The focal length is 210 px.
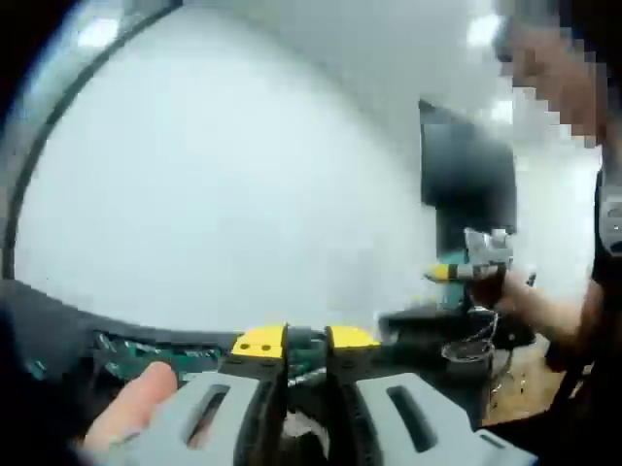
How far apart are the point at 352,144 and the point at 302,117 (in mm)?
448

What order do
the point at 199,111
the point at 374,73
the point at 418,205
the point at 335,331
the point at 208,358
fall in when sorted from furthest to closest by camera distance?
the point at 418,205 > the point at 374,73 > the point at 199,111 > the point at 208,358 > the point at 335,331

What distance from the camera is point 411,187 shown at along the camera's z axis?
2002 millimetres

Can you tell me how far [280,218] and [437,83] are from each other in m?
1.780

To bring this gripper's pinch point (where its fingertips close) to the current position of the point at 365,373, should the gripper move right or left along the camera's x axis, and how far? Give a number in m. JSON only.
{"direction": "right", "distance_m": 0.021}

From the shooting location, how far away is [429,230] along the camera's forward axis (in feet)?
7.421

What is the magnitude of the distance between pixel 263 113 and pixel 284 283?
76.8 cm

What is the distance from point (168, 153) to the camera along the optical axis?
512 millimetres

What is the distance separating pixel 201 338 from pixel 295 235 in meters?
0.553

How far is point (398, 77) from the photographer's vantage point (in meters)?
1.252

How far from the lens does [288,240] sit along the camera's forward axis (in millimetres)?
826

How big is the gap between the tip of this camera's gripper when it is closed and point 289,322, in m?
0.718

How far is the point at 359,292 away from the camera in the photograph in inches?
43.95

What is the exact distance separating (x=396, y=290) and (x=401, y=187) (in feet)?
3.129

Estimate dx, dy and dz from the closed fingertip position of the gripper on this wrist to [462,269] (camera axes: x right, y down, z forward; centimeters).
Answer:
(28.3, 2.0, 19.0)

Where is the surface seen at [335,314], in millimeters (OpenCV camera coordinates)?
(104, 403, 959)

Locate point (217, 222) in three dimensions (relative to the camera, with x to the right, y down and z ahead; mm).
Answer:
(-321, -32, 626)

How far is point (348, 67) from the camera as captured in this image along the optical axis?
1.247m

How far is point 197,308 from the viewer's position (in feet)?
1.731

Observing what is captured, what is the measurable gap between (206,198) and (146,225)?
0.741 feet

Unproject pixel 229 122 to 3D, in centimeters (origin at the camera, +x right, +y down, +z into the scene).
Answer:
(-34.2, -44.3, 69.7)

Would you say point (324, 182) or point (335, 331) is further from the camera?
point (324, 182)

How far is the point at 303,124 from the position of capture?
1.004m

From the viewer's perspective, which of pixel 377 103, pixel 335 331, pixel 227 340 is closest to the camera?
pixel 335 331

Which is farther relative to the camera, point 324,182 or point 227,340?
point 324,182

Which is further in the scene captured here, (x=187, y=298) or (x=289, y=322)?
(x=289, y=322)

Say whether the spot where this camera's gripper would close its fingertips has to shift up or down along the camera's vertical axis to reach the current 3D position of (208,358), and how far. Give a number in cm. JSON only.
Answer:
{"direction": "down", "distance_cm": 15.1}
